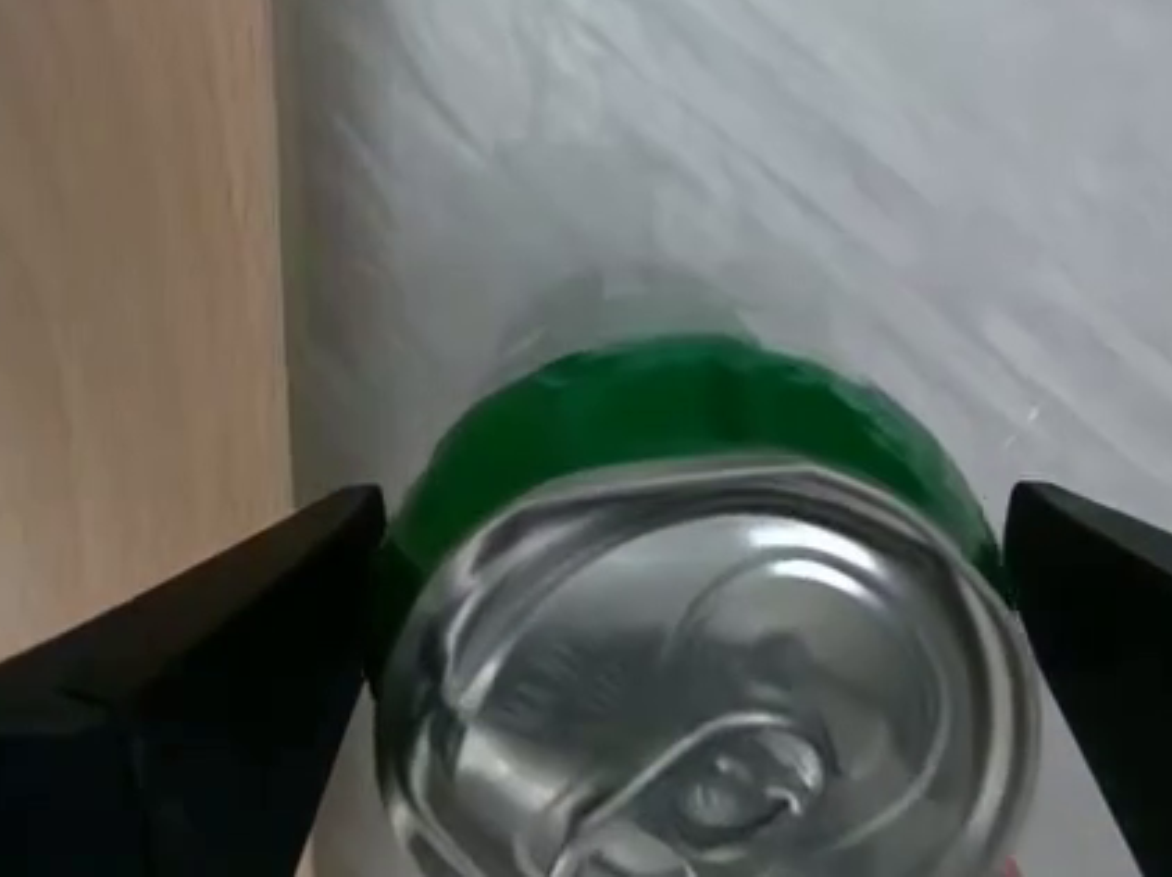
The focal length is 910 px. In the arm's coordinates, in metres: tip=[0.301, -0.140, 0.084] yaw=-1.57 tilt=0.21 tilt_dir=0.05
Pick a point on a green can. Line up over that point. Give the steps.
Green can: pixel (695, 628)
Going straight down, the gripper lands at: (713, 530)
Gap right in the picture ≈ -0.004 m
Gap up in the picture ≈ -0.001 m
Picture right, in the arm's axes = (cos(yaw), sin(yaw)) = (cos(-1.57), sin(-1.57)) = (0.001, -1.000)
Picture up, in the arm's axes = (-sin(yaw), cos(yaw)) = (1.000, 0.001)
Move = gap right · picture right + gap up · picture up = -0.004 · (0.001, -1.000) + (-0.001) · (1.000, 0.001) = (-0.001, 0.004) m
Target = tip + move = (0.301, -0.140) + (-0.001, 0.004) = (0.300, -0.136) m
Length of the move = √((-0.001)² + 0.004²) = 0.004 m
Lined up to begin with (within 0.02 m)? 0.004 < 0.02, so yes
